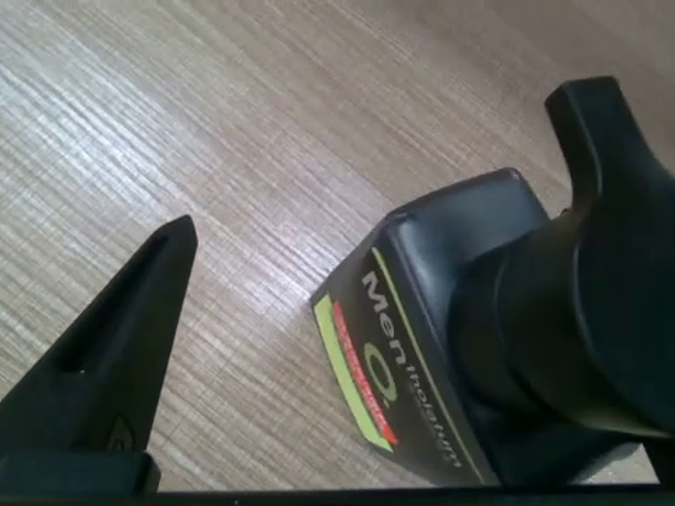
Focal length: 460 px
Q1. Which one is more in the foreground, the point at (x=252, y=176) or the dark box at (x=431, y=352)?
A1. Between the point at (x=252, y=176) and the dark box at (x=431, y=352), the one more in the foreground is the dark box at (x=431, y=352).

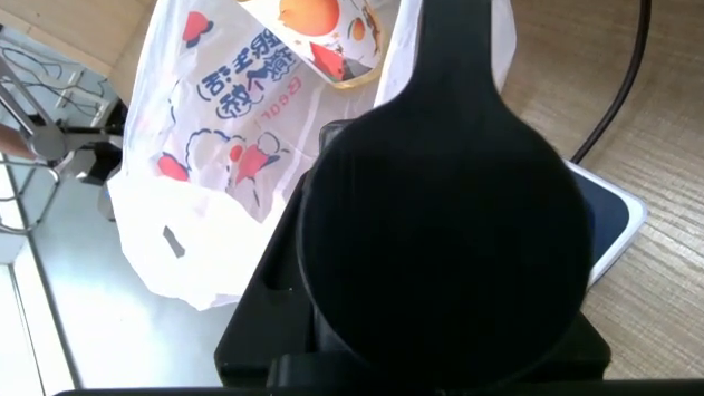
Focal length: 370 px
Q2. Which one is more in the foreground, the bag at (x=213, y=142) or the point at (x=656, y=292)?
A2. Between the bag at (x=213, y=142) and the point at (x=656, y=292), the one more in the foreground is the point at (x=656, y=292).

